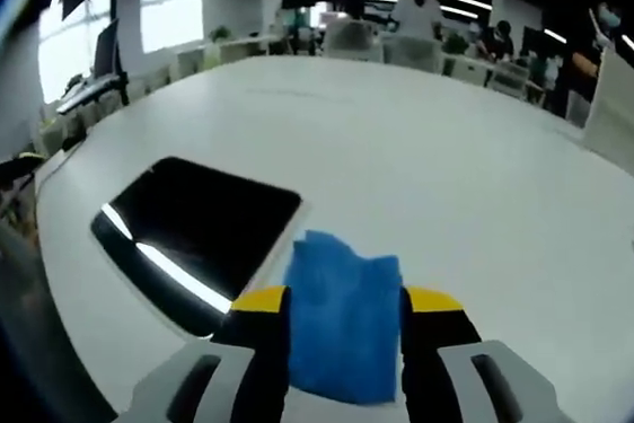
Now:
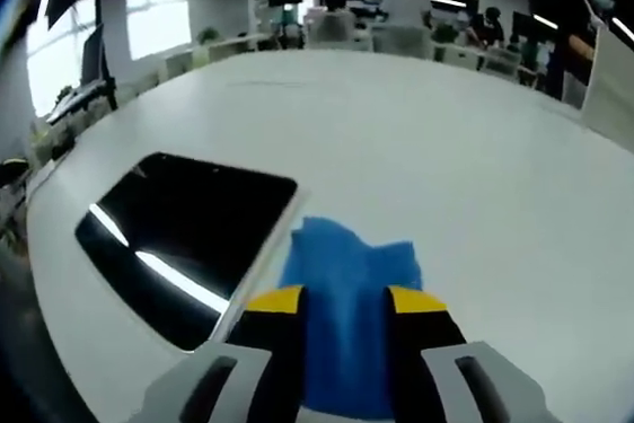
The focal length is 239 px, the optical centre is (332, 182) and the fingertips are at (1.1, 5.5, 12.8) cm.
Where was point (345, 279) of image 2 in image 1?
[338, 285]
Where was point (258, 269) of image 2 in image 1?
[264, 273]
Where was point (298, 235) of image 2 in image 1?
[300, 244]
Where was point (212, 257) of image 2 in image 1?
[220, 260]
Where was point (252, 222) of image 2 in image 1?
[259, 231]
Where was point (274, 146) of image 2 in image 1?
[282, 158]
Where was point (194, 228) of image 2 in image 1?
[205, 233]
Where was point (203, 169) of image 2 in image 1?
[214, 177]
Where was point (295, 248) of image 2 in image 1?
[296, 256]
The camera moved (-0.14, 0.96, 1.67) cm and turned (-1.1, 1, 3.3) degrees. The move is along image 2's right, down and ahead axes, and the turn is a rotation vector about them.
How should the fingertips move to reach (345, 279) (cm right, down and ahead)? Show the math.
Same point in image 1: (338, 285)
Lens distortion: small
Corrected for the turn = (338, 285) rotated by (1.1, -1, -3.3) degrees = (340, 279)
Disparity in x = 340 - 345 = -5 px, too small to triangulate
Estimated depth ≈ 10.8 cm
Right of the camera ≈ 0.6 cm
Down from the camera ≈ 4.7 cm
From the fingertips = (right, down, depth) - fingertips = (0.6, 4.7, 10.8) - (1.1, 5.5, 12.8) = (-0.5, -0.8, -2.0) cm
If I closed now, would that point be between the fingertips? yes
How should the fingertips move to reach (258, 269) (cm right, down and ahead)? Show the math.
Same point in image 1: (264, 273)
Lens distortion: small
Corrected for the turn = (264, 273) rotated by (1.1, -1, -3.3) degrees = (265, 272)
Disparity in x = 265 - 258 = 7 px, too small to triangulate
Estimated depth ≈ 13.4 cm
Right of the camera ≈ -4.5 cm
Down from the camera ≈ 5.3 cm
From the fingertips = (right, down, depth) - fingertips = (-4.5, 5.3, 13.4) - (1.1, 5.5, 12.8) = (-5.6, -0.2, 0.6) cm
If I closed now, would that point be between the fingertips? no
